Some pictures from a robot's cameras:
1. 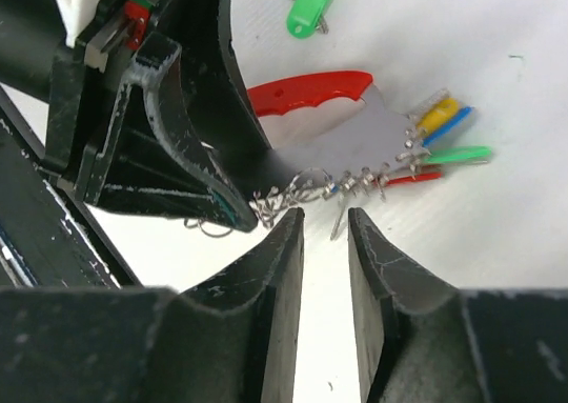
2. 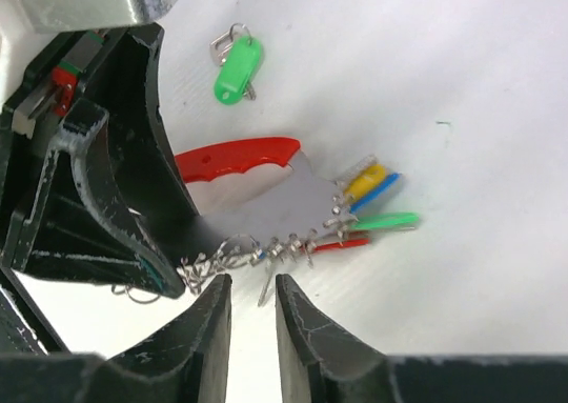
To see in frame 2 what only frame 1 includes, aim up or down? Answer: Down.
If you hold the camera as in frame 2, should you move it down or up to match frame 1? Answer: Down.
